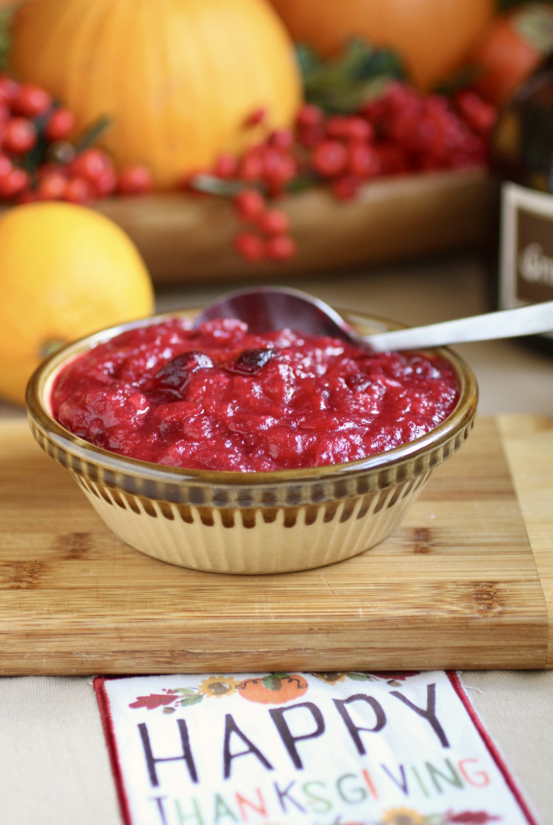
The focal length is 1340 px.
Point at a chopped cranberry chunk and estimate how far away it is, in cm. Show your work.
Position in the image: (252, 360)
Edge pixels: (230, 370), (278, 350)
Size in the image = √((278 − 230)² + (370 − 350)²) = 52 px
Real size ≈ 1.8 cm
Distance = focal length × real size / size in the image = 1340 × 1.8 / 52 = 46.4 cm
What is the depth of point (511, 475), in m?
0.52
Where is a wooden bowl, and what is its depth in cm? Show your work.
Position in the image: (317, 227)
Edge pixels: (96, 208), (495, 211)
Size in the image = √((495 − 96)² + (211 − 208)²) = 399 px
Real size ≈ 21.1 cm
Distance = focal length × real size / size in the image = 1340 × 21.1 / 399 = 70.9 cm
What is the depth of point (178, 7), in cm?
71.3
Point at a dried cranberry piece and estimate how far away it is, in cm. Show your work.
Position in the image: (181, 370)
Edge pixels: (153, 385), (208, 356)
Size in the image = √((208 − 153)² + (385 − 356)²) = 62 px
Real size ≈ 2.2 cm
Distance = focal length × real size / size in the image = 1340 × 2.2 / 62 = 47.5 cm
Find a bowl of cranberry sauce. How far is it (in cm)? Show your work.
Position in the image: (248, 438)
Edge pixels: (34, 431), (463, 441)
Size in the image = √((463 − 34)² + (441 − 431)²) = 429 px
Real size ≈ 14.5 cm
Distance = focal length × real size / size in the image = 1340 × 14.5 / 429 = 45.3 cm
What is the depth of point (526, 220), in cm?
63.6
